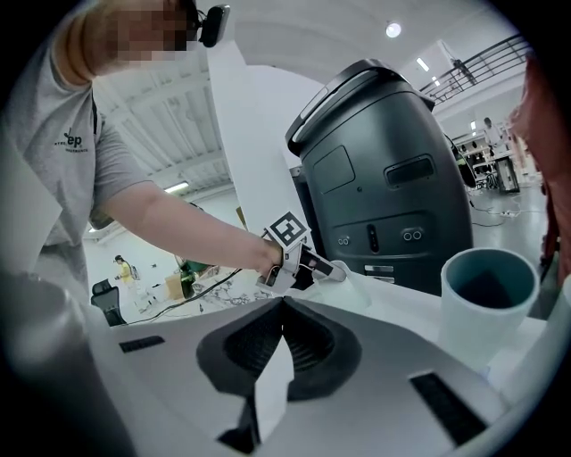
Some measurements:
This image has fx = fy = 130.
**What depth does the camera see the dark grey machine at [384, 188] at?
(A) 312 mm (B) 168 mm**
A

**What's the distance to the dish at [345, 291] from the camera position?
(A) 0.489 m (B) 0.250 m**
B

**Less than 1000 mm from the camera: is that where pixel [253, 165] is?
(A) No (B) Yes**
B

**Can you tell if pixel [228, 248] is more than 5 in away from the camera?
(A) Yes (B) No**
A

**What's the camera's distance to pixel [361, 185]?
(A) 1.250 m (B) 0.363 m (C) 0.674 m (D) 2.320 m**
B

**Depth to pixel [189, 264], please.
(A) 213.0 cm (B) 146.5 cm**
B

